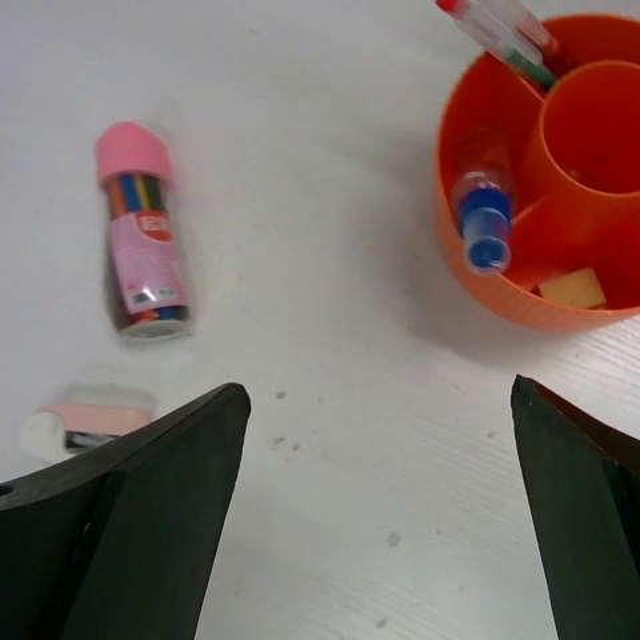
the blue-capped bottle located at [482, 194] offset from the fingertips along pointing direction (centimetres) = 10
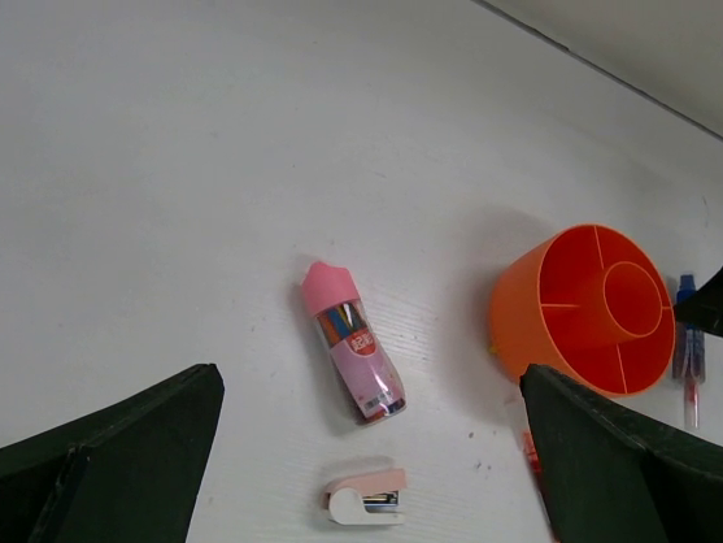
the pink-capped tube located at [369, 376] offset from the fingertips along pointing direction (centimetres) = 13
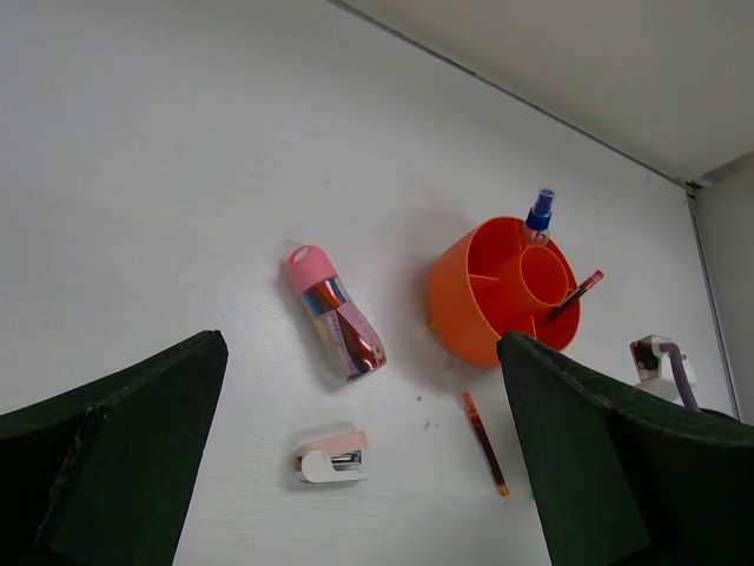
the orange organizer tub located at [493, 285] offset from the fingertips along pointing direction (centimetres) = 20
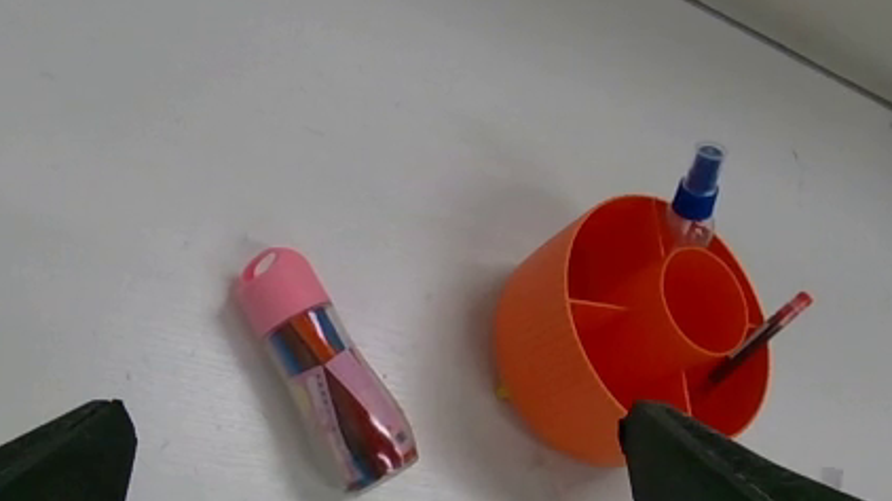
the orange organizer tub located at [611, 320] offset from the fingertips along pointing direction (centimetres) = 20
